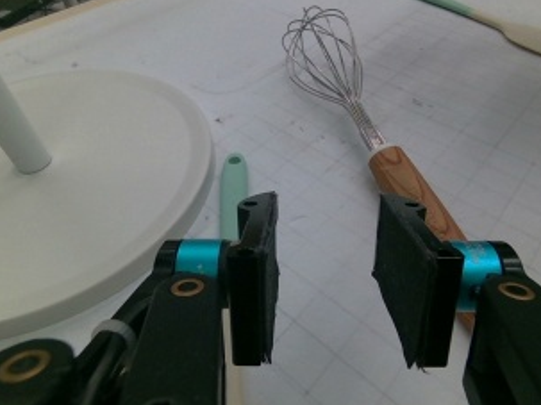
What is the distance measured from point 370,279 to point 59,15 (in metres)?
0.416

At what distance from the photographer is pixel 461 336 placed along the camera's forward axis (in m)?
0.167

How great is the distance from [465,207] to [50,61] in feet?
1.141

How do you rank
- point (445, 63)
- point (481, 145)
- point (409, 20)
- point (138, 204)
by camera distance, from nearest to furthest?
point (138, 204)
point (481, 145)
point (445, 63)
point (409, 20)

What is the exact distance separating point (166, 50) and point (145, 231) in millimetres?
212

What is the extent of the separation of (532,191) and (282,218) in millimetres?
148

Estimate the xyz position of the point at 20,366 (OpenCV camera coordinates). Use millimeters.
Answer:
(-35, 23, 55)

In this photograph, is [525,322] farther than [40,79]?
No

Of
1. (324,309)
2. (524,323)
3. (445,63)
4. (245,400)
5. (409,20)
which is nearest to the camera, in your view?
(524,323)

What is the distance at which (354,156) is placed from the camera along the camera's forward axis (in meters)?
0.246

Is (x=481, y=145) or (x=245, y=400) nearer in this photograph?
(x=245, y=400)

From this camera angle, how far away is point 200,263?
0.082 metres

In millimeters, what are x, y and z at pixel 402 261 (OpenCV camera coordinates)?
(30, 14, 88)

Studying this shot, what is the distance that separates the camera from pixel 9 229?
204 mm

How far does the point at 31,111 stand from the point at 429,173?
267 millimetres

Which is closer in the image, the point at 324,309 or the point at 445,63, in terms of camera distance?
the point at 324,309

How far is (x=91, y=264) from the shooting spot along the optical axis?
188mm

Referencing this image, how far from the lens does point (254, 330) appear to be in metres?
0.078

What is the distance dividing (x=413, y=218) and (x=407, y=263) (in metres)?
0.011

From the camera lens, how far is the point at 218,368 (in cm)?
5.4

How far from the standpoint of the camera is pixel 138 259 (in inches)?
7.50

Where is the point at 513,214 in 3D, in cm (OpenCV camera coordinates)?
(13.6, 0.7, 20.9)

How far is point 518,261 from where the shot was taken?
77 mm
